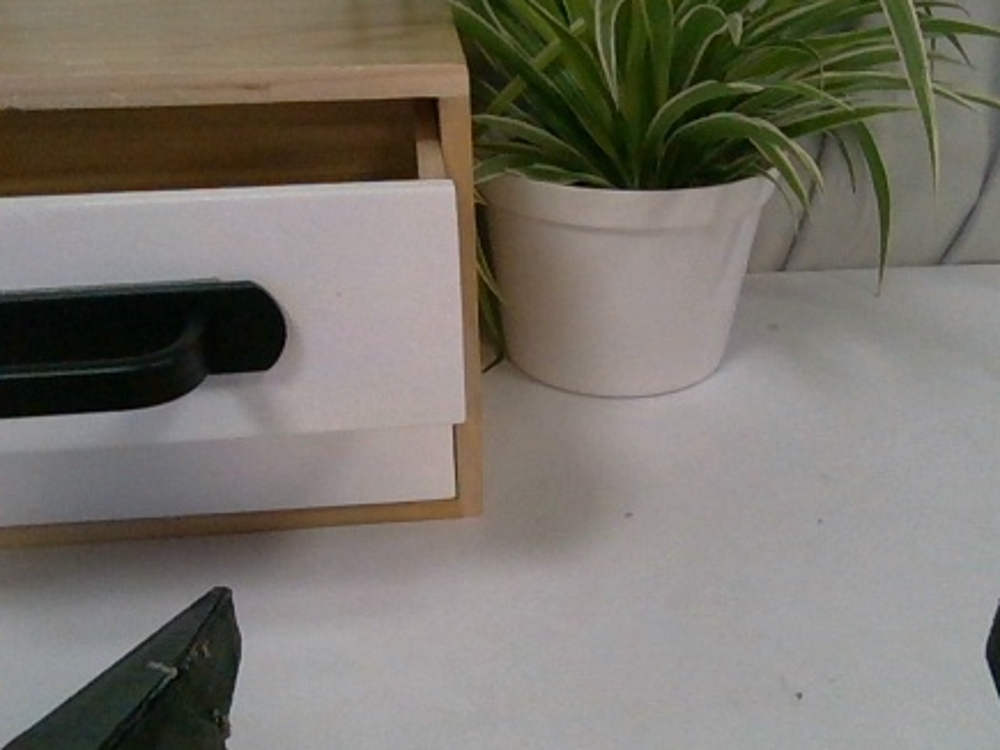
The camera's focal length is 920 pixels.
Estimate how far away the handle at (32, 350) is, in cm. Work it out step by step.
Actual size ~ 3.5 cm
Opposite edges: (29, 293), (37, 415)
Apparent size = sqrt((37 - 29)**2 + (415 - 293)**2) = 122 px
Depth = focal length * actual size / apparent size = 920 * 3.5 / 122 = 26.4 cm
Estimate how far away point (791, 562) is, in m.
0.416
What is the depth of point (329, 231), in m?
0.262
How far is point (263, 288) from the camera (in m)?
0.264
